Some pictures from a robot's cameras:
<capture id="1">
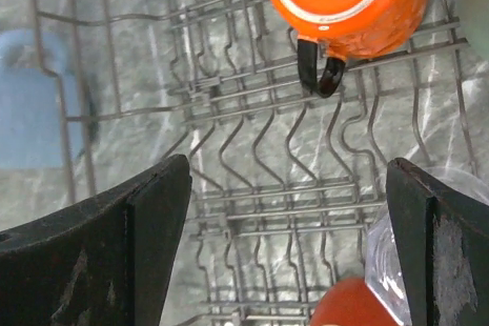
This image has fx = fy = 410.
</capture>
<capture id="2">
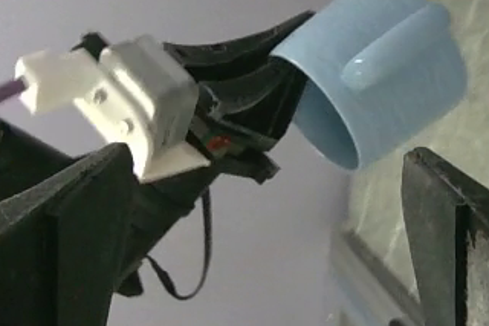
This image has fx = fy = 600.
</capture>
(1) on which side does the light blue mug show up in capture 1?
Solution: left
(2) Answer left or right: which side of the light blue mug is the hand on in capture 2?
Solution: left
